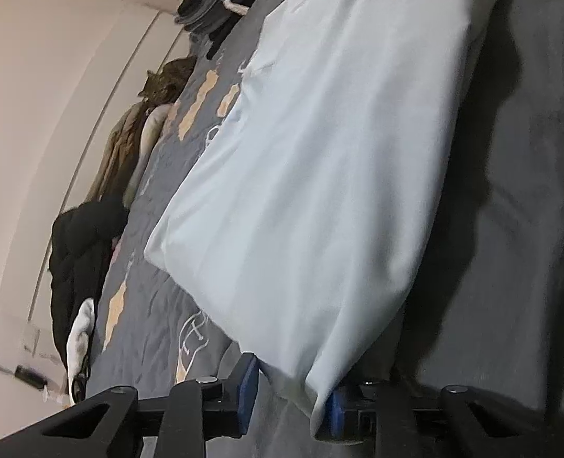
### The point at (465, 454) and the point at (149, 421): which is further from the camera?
The point at (149, 421) is more distant.

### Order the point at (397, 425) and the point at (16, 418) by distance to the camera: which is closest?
The point at (397, 425) is closer.

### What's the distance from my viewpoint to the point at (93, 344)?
37.7 in from the camera.

